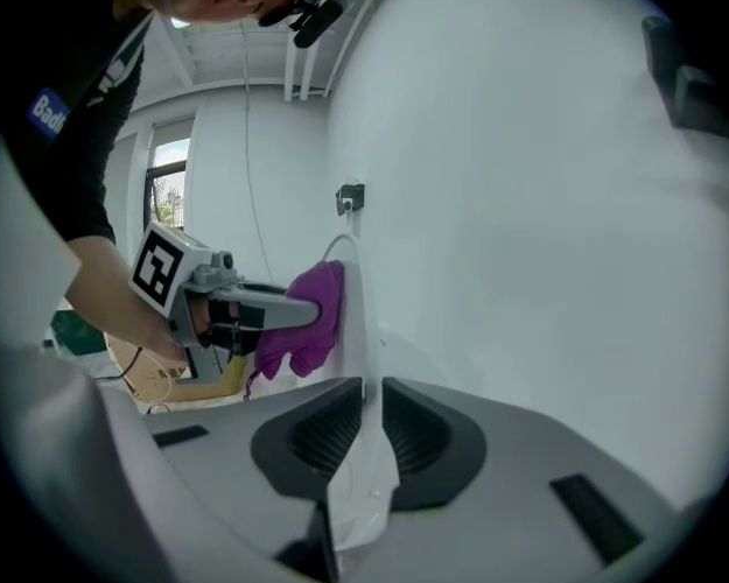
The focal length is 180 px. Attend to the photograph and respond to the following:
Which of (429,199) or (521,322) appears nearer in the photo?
(521,322)

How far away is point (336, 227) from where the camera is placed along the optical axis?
1.316 meters

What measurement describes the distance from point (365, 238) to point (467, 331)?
2.052 feet

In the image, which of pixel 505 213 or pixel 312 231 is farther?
pixel 312 231

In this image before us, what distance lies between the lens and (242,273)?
5.316 feet

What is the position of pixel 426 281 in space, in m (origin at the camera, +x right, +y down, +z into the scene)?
(0.166, -0.027, 0.455)

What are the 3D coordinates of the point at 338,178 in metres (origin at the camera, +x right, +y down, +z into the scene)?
(-0.193, -0.842, 1.175)

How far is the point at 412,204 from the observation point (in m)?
0.474

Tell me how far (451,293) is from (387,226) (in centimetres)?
35.9

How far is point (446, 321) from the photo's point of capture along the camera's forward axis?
15.67 inches

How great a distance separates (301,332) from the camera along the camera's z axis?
0.171 metres

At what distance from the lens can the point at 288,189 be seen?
1.578 m

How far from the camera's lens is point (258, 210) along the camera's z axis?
1.533 metres

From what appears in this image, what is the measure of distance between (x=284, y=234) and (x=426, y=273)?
5.455 ft

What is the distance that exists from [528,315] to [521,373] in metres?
0.104

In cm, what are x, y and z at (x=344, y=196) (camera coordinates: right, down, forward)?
(-9.6, -45.8, 78.2)

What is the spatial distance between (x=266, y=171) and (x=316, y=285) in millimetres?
2010

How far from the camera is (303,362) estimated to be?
0.613 feet

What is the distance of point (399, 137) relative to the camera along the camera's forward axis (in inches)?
18.59

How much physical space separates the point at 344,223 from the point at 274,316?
1.074 metres

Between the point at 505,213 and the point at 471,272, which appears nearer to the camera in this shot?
the point at 505,213

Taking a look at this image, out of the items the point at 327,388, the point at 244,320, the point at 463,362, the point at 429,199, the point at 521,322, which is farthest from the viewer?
the point at 429,199

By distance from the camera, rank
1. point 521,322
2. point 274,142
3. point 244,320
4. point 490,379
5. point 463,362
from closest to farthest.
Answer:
1. point 244,320
2. point 521,322
3. point 490,379
4. point 463,362
5. point 274,142
